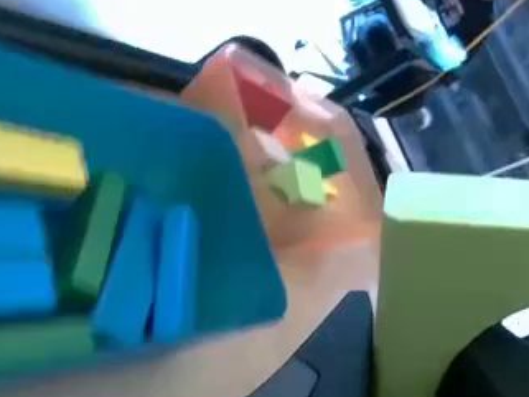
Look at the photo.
**Question:** From this photo, how wide is the light green block at pixel (295, 178)?
A. 11.8 cm B. 7.9 cm C. 3.6 cm D. 5.3 cm
**Answer:** C

**Question:** What's the depth of the light green block at pixel (295, 178) in this frame?
A. 53.3 cm B. 33.8 cm C. 84.1 cm
**Answer:** B

